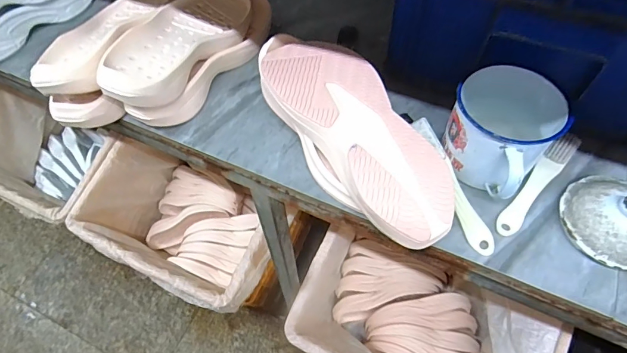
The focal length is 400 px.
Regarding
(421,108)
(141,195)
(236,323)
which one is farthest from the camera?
(236,323)

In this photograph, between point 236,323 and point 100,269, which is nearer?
point 236,323

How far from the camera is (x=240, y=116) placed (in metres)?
0.516

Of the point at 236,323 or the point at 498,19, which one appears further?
the point at 236,323

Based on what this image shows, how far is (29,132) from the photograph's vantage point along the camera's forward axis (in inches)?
49.74

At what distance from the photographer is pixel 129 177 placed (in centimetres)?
108.6

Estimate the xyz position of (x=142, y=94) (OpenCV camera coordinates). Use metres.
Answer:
(-0.181, -0.086, 0.421)

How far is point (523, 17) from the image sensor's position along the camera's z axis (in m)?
0.401

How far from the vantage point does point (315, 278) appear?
2.714 feet

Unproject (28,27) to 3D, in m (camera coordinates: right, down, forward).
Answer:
(-0.434, -0.227, 0.608)

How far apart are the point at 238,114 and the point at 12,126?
1.083m

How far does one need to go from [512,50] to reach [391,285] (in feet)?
2.608

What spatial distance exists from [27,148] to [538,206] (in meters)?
1.440

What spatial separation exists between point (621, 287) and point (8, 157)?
1.515 metres

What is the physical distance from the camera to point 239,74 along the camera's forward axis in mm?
556

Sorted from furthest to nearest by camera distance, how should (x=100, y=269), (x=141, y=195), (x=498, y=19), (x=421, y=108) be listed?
1. (x=100, y=269)
2. (x=141, y=195)
3. (x=421, y=108)
4. (x=498, y=19)

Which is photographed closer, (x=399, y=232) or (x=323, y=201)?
(x=399, y=232)

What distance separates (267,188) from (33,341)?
132.2 cm

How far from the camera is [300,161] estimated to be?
0.474 meters

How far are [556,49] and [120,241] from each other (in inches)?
39.21

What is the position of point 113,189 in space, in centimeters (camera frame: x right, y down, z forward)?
(-52.4, 3.5, 104.6)

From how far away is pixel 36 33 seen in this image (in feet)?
2.040

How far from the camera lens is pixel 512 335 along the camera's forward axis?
30.09 inches
